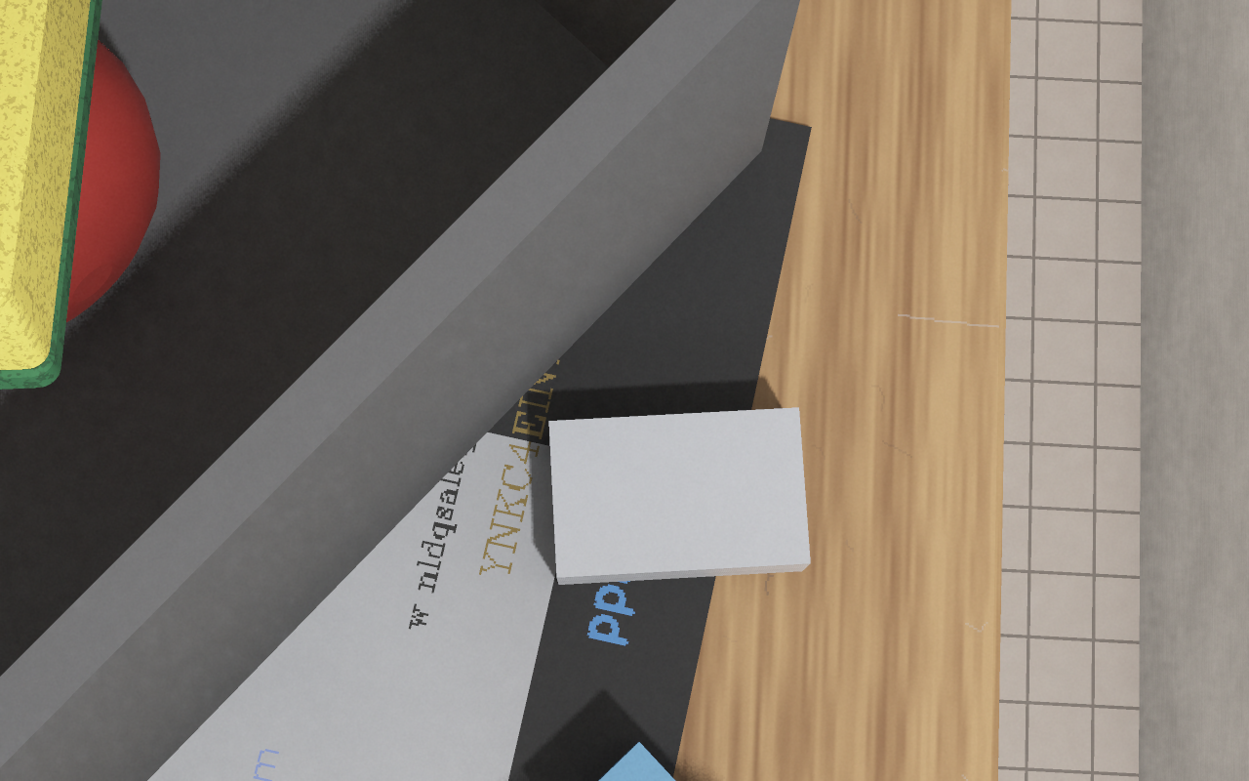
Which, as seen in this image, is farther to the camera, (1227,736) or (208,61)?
(1227,736)

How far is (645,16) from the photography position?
1.350 feet

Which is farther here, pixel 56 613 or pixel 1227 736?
pixel 1227 736

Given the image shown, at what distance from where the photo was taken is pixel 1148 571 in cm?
121.2

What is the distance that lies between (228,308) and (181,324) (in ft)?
0.04

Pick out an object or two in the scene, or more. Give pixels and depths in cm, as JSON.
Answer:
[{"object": "block", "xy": [678, 496], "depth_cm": 43.0}]

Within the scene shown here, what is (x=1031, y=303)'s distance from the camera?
1263 mm

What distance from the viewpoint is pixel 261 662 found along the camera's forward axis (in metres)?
0.44

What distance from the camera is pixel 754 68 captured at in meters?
0.38

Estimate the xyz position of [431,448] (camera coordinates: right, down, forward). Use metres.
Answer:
(-0.040, 0.012, 0.411)

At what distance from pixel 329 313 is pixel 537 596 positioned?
3.19 inches

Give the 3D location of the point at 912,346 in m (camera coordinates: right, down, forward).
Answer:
(0.067, -0.010, 0.458)

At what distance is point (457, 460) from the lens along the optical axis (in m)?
0.45

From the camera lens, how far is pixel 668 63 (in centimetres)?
34.1

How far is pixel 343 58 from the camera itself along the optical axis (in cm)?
46.4

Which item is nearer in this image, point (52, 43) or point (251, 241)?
point (52, 43)

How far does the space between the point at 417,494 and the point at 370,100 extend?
0.314 feet

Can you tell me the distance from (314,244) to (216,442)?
0.05 m
